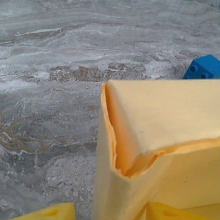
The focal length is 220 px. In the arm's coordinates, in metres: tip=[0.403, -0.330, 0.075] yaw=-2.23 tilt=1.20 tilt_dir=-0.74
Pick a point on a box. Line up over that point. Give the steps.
Box: pixel (187, 119)
Going straight down, the gripper lands at: (110, 214)
Error right in the image ≈ 0.011 m
Error up in the image ≈ 0.007 m
Image right, in the arm's axes = (cos(yaw), sin(yaw)) = (cos(-2.23), sin(-2.23)) = (-0.612, -0.790)
Image up, in the arm's axes = (-sin(yaw), cos(yaw)) = (0.790, -0.612)
Move = error right · image right + error up · image up = 0.011 · (-0.612, -0.790) + 0.007 · (0.790, -0.612) = (-0.001, -0.013) m
Goal = tip + move = (0.403, -0.330) + (-0.001, -0.013) = (0.402, -0.343) m
Length of the move = √((-0.001)² + (-0.013)²) = 0.013 m
Lined up to begin with (within 0.02 m)? 0.013 < 0.02, so yes
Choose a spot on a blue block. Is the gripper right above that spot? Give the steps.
Blue block: pixel (207, 67)
Going straight down, the gripper lands at: (110, 214)
Error right in the image ≈ 0.116 m
Error up in the image ≈ 0.183 m
Image right, in the arm's axes = (cos(yaw), sin(yaw)) = (cos(-2.23), sin(-2.23)) = (-0.612, -0.790)
Image up, in the arm's axes = (-sin(yaw), cos(yaw)) = (0.790, -0.612)
Move = error right · image right + error up · image up = 0.116 · (-0.612, -0.790) + 0.183 · (0.790, -0.612) = (0.074, -0.204) m
Goal = tip + move = (0.403, -0.330) + (0.074, -0.204) = (0.477, -0.534) m
Length of the move = √(0.074² + (-0.204)²) = 0.217 m
Lined up (within 0.02 m)? 0.217 ≥ 0.02, so no
